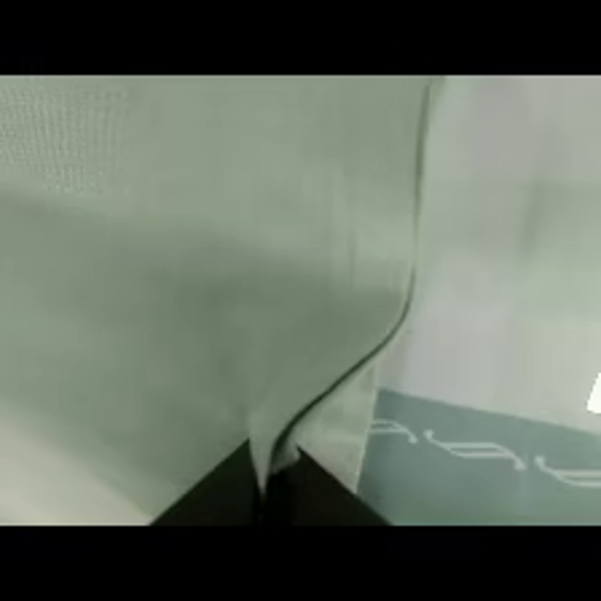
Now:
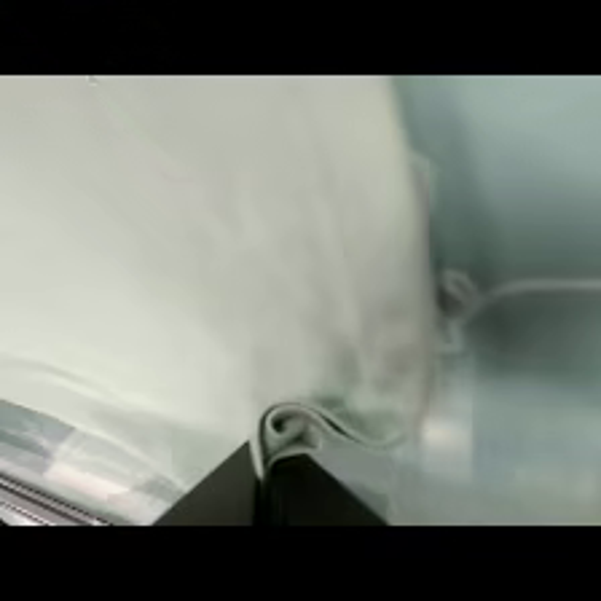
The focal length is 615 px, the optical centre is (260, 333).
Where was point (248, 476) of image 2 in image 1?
on the gripper
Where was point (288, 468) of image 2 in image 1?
on the gripper
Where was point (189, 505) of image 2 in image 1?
on the gripper
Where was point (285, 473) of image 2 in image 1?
on the gripper
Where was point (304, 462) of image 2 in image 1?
on the gripper
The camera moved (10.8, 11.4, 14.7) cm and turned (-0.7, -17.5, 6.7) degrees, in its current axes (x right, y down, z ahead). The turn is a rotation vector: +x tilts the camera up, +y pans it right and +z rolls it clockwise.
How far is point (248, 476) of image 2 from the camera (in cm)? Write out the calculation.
In image 1: it moves with the camera, so can't triangulate
Estimated depth: about 16.0 cm
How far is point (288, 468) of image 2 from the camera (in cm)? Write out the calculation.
In image 1: it moves with the camera, so can't triangulate
Estimated depth: about 16.6 cm
